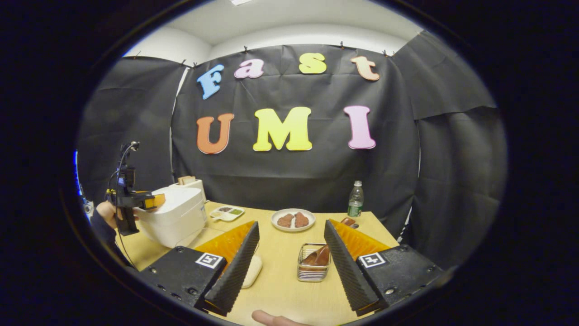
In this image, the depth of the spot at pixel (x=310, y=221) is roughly 0.590 m.
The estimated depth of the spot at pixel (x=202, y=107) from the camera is 0.855 m.
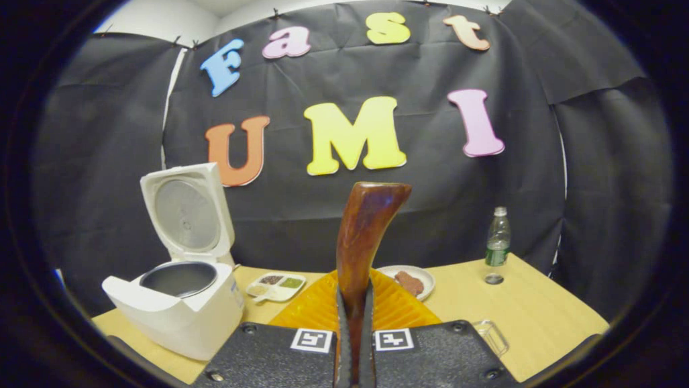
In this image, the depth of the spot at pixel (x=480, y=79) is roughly 0.638 m.
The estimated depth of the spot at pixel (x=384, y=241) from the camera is 0.735 m.
